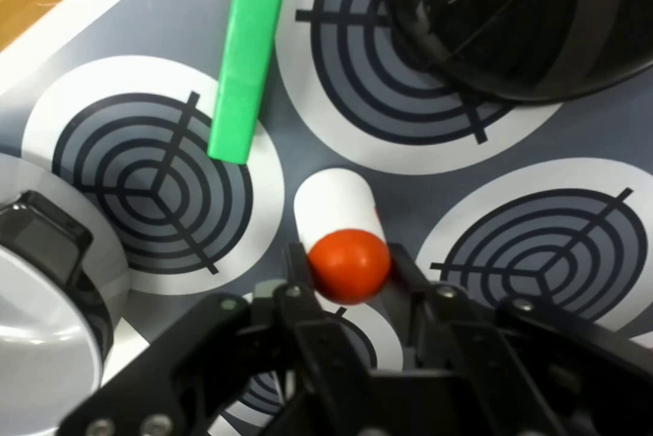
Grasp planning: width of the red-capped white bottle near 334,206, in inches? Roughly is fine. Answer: 1 inch
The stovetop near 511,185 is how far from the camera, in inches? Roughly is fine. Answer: 7 inches
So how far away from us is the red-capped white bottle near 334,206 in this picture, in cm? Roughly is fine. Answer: 17 centimetres
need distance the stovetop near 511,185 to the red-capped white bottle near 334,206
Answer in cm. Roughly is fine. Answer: 8 centimetres
